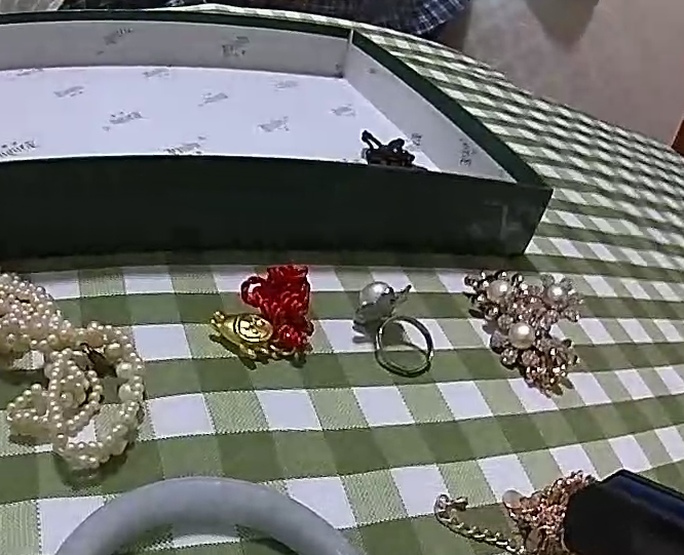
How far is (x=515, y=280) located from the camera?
22.5cm

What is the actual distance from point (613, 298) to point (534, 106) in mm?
307

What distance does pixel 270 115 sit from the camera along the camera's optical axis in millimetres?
327

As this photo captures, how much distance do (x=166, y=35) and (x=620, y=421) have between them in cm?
31.7

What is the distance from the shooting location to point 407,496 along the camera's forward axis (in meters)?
0.152

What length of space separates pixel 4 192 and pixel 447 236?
16.2 centimetres

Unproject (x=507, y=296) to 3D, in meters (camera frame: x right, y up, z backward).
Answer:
(0.060, -0.005, -0.221)

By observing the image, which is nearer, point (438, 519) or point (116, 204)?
point (438, 519)

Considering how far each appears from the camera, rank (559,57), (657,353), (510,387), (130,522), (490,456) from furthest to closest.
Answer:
(559,57), (657,353), (510,387), (490,456), (130,522)

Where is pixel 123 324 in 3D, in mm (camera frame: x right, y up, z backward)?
(-62, -13, -173)

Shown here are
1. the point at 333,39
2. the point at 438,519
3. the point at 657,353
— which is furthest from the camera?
the point at 333,39

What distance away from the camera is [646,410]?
21.6cm

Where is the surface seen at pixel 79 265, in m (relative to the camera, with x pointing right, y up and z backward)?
(-0.083, 0.006, -0.189)

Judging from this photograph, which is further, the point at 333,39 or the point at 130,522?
the point at 333,39

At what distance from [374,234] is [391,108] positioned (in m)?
0.154

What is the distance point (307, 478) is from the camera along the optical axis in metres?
0.147

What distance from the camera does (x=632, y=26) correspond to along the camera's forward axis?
153.8cm

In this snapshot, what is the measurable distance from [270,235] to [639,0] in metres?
1.739

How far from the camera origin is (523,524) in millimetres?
154

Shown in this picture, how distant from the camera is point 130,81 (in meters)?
0.331

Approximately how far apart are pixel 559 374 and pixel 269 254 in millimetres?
109

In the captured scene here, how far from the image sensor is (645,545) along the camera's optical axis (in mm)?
117

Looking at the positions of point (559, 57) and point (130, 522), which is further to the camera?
point (559, 57)
